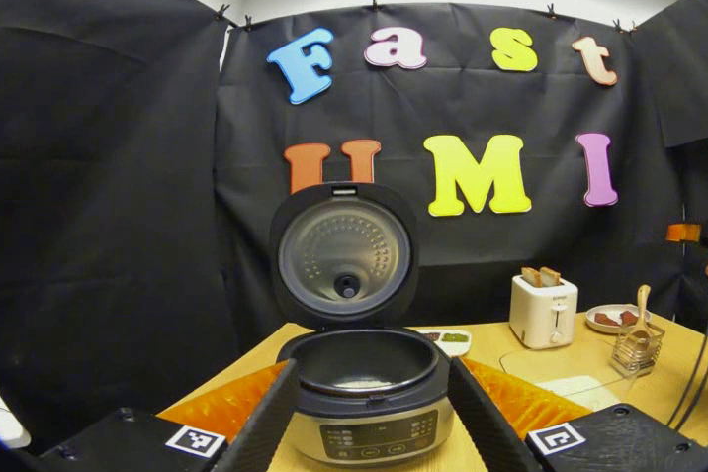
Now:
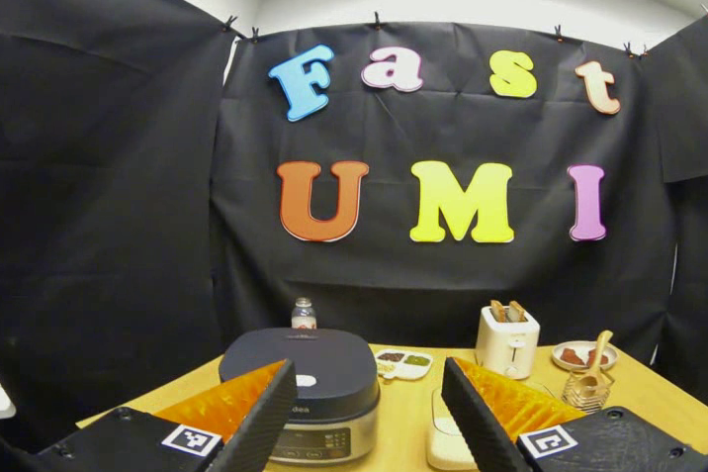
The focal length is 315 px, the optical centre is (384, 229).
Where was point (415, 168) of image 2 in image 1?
[428, 143]
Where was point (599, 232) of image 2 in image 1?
[612, 196]
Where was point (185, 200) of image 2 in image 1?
[189, 191]
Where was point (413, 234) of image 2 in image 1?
[432, 208]
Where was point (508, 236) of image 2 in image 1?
[526, 205]
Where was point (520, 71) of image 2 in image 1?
[520, 47]
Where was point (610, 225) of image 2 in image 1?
[621, 189]
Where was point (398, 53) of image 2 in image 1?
[399, 33]
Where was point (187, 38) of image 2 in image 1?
[181, 26]
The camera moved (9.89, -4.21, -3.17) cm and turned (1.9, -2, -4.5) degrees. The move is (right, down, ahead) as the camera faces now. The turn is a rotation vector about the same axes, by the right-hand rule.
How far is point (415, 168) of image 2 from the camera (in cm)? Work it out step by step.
Same point in image 1: (428, 143)
Lens distortion: too large to triangulate
Estimated depth ~ 103.9 cm
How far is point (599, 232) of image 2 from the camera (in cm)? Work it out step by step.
Same point in image 1: (612, 196)
Lens distortion: too large to triangulate
Estimated depth ~ 92.6 cm
